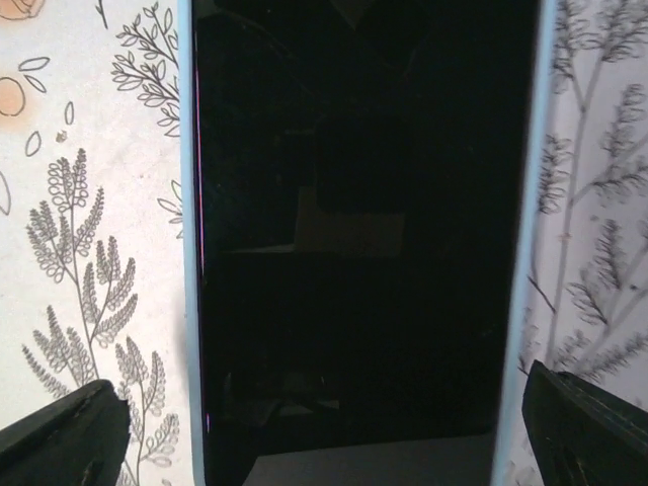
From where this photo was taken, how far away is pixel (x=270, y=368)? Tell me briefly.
Pixel (x=270, y=368) has a depth from the camera of 11.1 centimetres.
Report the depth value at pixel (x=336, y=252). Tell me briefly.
Measured from the camera, pixel (x=336, y=252) is 10.5 centimetres away.
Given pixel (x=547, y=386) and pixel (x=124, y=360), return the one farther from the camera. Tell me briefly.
Comparing pixel (x=124, y=360) and pixel (x=547, y=386), the more distant object is pixel (x=124, y=360).
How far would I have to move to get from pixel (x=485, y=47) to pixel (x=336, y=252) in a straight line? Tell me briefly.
Taking depth into account, pixel (x=485, y=47) and pixel (x=336, y=252) are 5.7 centimetres apart.
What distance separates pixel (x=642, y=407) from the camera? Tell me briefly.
Looking through the camera, pixel (x=642, y=407) is about 11.2 centimetres away.
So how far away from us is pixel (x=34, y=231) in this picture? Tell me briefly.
The z-distance from the camera to pixel (x=34, y=231) is 10.9 centimetres.
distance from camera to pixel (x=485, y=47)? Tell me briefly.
In this image, the depth of pixel (x=485, y=47) is roughly 9.7 centimetres.
